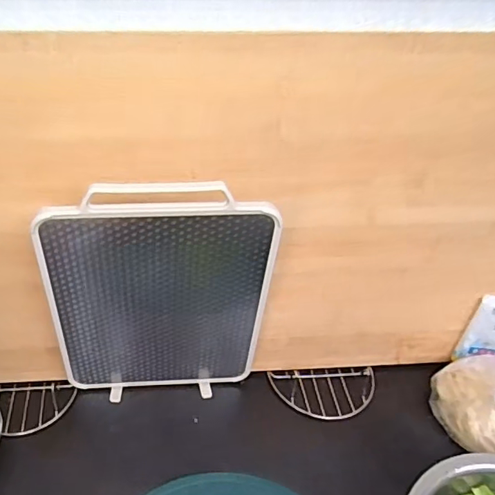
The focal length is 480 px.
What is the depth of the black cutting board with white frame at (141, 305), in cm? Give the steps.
Endpoints: (30, 234), (281, 234)
Real span: about 34.0 cm
Span in pixels = 281 - 30 = 251 px
Distance = focal length * real span / span in pixels = 480 * 34.0 / 251 = 65.0 cm
